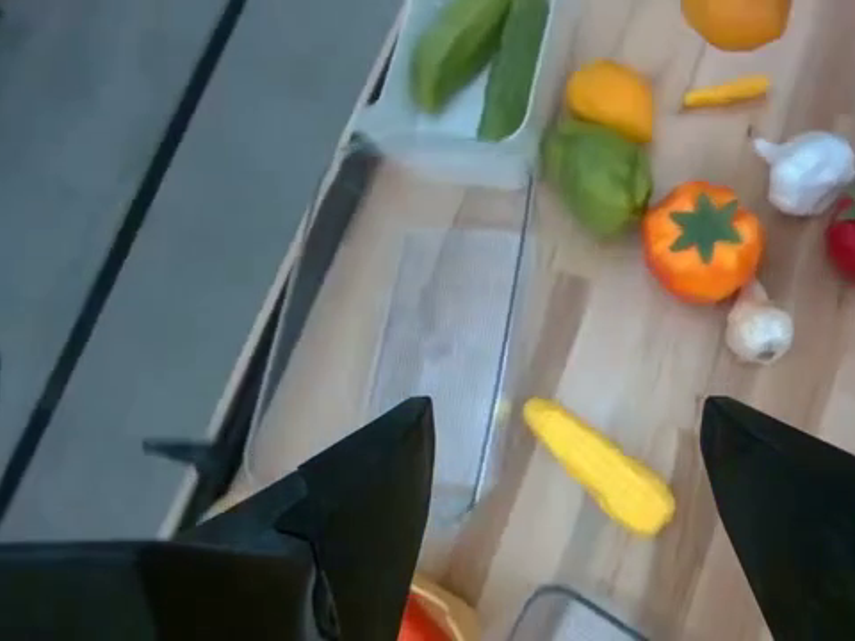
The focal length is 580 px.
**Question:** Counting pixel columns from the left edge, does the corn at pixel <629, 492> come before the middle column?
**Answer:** no

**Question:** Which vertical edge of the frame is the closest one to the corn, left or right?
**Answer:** right

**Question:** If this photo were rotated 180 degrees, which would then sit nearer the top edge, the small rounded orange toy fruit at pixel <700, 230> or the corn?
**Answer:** the corn

